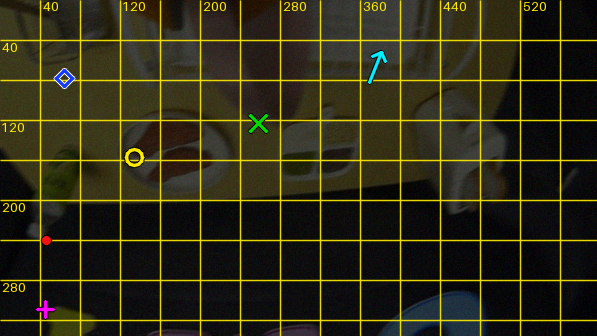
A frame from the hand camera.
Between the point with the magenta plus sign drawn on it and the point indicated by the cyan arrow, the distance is 949 mm.
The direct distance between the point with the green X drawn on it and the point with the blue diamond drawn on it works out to 333 mm.
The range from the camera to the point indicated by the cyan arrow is 397 mm.
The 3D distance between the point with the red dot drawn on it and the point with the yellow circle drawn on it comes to 509 mm.
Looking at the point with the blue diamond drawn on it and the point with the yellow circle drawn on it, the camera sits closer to the point with the blue diamond drawn on it.
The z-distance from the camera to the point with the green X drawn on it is 475 mm.
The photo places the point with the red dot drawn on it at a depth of 578 mm.
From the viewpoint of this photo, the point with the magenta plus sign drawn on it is 432 mm away.
